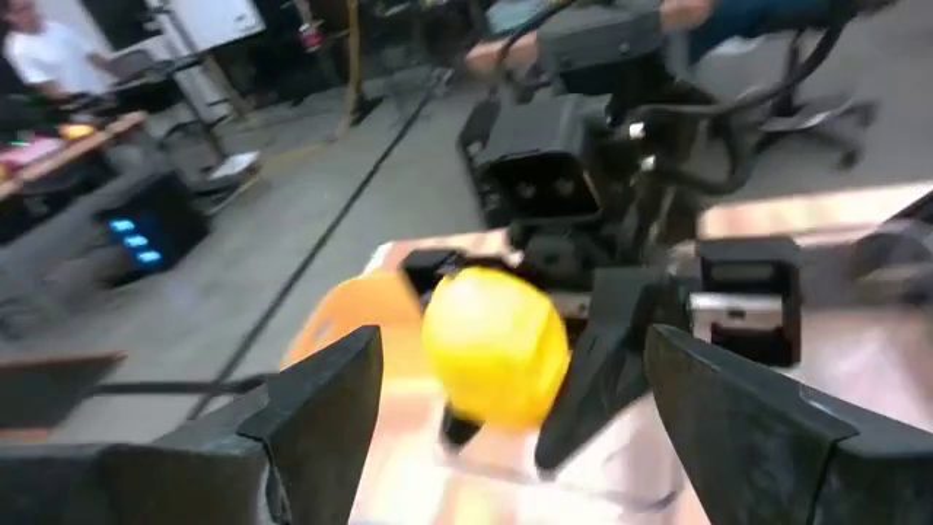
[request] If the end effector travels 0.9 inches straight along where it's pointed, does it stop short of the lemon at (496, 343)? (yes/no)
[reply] yes
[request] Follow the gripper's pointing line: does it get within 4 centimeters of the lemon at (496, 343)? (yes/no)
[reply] yes
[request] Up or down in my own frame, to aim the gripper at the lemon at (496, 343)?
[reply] down
